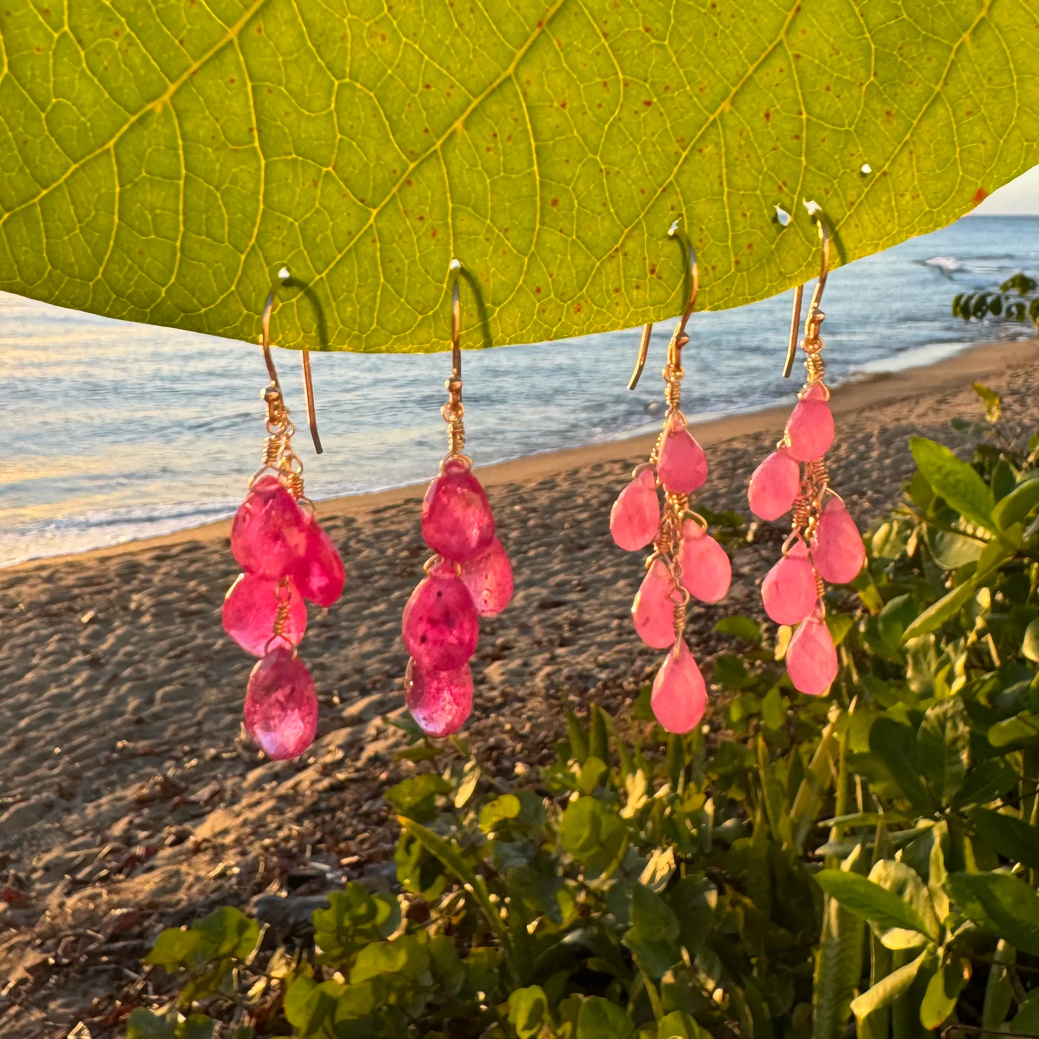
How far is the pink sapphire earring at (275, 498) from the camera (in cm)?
15.1
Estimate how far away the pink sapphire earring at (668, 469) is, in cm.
17.7
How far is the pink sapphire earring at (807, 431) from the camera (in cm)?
18.1
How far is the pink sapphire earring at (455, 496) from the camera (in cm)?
14.5
